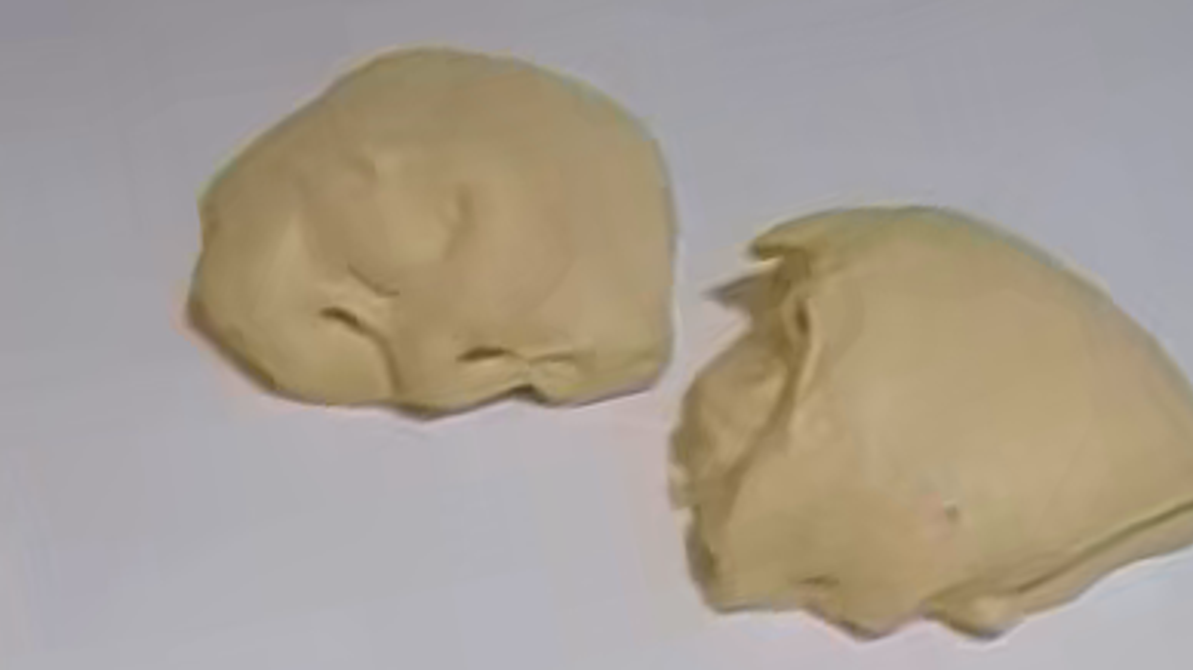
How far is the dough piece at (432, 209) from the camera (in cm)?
75.6
